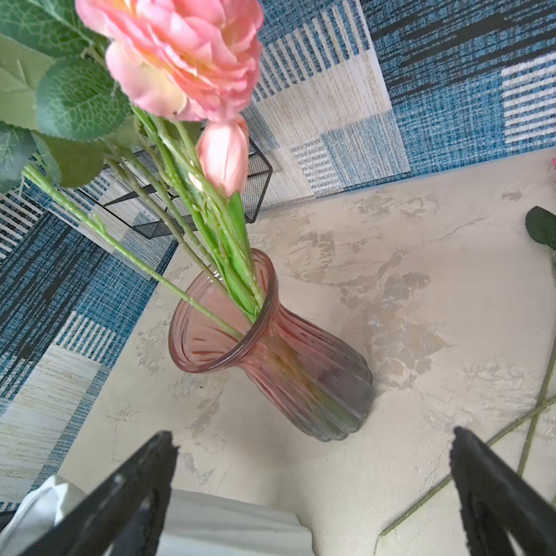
- Suppose someone exchanges the positions of the pink rose at [184, 51] and the vase; where would the vase sit relative to the pink rose at [184, 51] in the photo, left or right?
- Left.
- If a torch held at the camera lights two identical objects, which ends up lit more weakly, the pink rose at [184, 51] or the vase?
- The vase.
- Is the gripper's left side, from the camera's view, the side facing the pink rose at [184, 51]?
- Yes.
